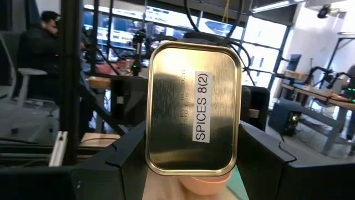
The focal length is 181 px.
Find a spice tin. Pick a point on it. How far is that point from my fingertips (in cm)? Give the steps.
Where the fingertips would meet: pixel (194, 129), depth: about 10.9 cm
Spice tin: pixel (193, 108), depth: about 8.9 cm
Ahead = object depth - fingertip depth = 8.9 - 10.9 = -2.0 cm
Right of the fingertips: about -0.2 cm
Down from the fingertips: about -1.4 cm
Distance = sqrt(ahead^2 + right^2 + down^2) = sqrt((-2.0)^2 + (-0.2)^2 + (-1.4)^2) = 2.4 cm
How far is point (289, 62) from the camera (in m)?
4.023
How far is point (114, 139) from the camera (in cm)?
64.8
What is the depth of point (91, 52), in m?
1.581
